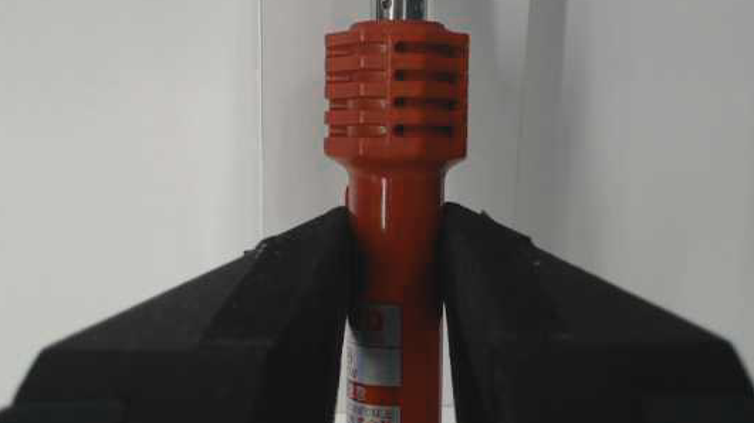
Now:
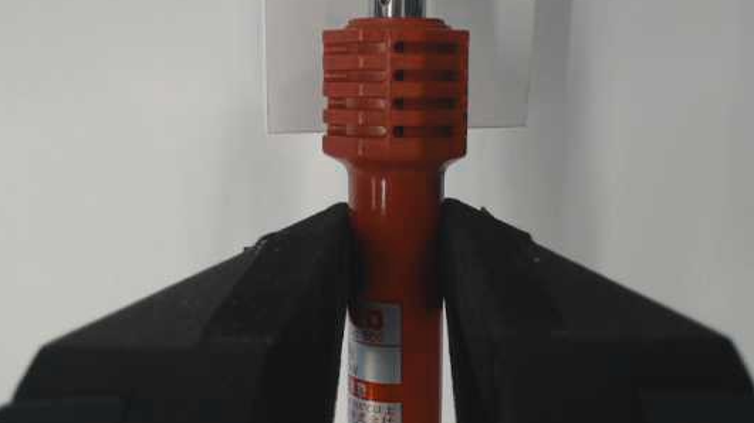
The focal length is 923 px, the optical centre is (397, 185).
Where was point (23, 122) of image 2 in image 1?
hidden
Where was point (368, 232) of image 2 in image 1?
moved
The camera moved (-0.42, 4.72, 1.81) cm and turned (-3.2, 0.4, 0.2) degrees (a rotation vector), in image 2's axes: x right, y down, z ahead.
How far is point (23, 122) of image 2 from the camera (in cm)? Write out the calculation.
In image 1: hidden, so can't triangulate
Depth ≈ 20.5 cm
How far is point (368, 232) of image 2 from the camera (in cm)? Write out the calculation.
In image 1: it moved, so can't triangulate
Depth ≈ 15.4 cm
